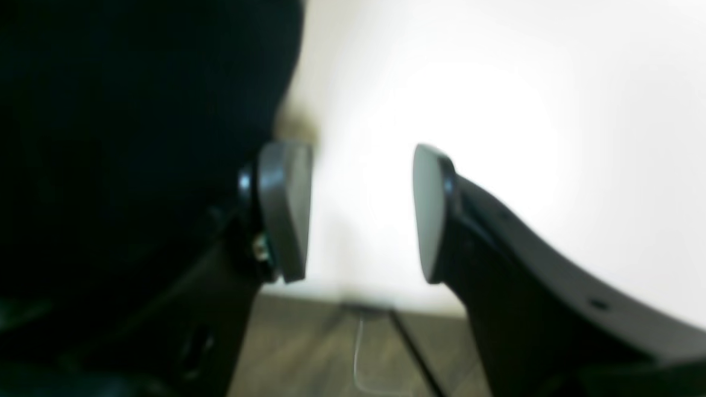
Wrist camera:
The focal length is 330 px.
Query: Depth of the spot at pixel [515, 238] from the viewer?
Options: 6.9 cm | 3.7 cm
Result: 6.9 cm
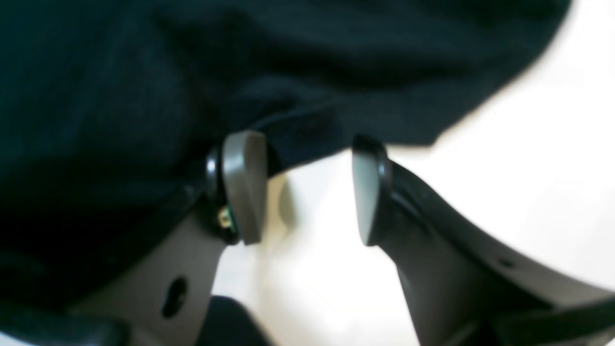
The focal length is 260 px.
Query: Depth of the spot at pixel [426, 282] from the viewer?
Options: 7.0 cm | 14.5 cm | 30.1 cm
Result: 7.0 cm
